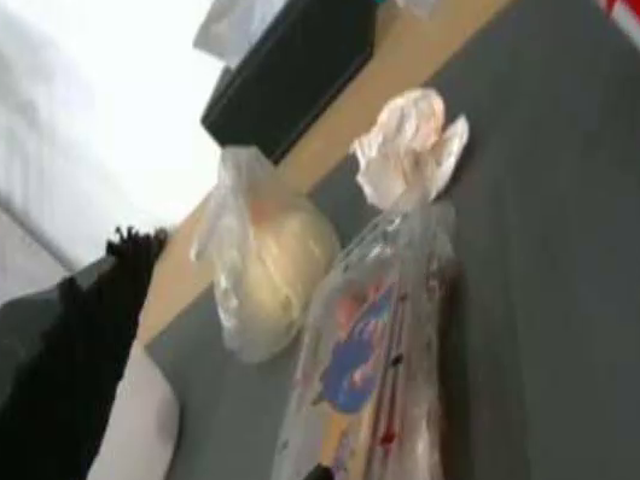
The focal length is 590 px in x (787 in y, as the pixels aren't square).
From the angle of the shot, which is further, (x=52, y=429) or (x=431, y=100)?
(x=431, y=100)

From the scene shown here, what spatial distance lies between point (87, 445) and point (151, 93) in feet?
2.876

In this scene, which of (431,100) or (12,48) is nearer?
(431,100)

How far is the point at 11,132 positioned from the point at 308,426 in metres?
0.918

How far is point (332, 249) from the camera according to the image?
44.9 centimetres

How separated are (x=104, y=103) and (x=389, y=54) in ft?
1.707

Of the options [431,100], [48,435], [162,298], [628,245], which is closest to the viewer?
[48,435]

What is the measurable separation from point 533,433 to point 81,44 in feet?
2.785

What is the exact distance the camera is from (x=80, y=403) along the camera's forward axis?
0.094 meters

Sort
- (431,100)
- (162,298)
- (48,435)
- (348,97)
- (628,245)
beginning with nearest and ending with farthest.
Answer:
(48,435), (628,245), (431,100), (348,97), (162,298)

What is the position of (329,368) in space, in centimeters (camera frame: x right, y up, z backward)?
(0.5, -5.1, -31.0)

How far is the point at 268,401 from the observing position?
0.421 m

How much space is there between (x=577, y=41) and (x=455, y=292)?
14.9 cm

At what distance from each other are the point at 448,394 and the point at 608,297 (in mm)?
83

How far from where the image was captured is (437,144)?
0.400 m

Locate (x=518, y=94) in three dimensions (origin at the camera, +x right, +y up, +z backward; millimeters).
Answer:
(130, 71, -380)

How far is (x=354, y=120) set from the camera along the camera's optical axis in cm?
60.2

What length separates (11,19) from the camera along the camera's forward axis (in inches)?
35.91

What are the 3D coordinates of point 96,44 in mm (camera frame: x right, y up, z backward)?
(-333, 219, -899)

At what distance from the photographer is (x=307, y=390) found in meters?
0.317

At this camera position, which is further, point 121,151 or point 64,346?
point 121,151

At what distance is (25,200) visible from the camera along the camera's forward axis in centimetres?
110.0

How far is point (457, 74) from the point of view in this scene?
1.542 ft
